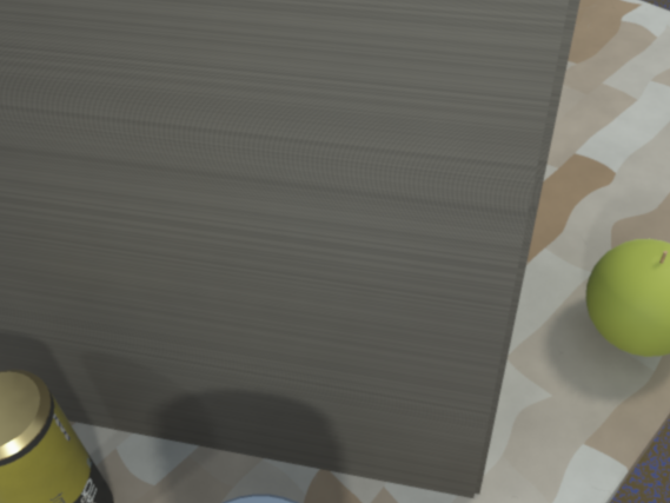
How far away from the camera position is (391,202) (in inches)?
12.23

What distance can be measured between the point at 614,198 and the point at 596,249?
6.2cm

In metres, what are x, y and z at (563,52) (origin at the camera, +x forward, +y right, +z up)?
(0.247, 0.073, 0.063)

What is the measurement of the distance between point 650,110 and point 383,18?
1.843ft

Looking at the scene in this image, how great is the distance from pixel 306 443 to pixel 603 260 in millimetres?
238

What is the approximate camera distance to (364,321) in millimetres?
376

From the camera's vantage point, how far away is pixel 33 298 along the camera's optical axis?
1.415 ft

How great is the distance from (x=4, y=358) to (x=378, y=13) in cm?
36.3

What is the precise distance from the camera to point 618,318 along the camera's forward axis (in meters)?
0.52

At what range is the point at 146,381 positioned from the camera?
1.557ft

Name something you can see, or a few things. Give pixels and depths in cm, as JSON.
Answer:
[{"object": "can", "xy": [30, 461], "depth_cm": 39.9}]

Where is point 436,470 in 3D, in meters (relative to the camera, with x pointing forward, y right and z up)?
(0.477, 0.062, -0.133)

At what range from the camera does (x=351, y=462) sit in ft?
1.62

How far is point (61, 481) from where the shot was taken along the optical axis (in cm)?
42.8

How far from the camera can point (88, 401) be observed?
515 mm
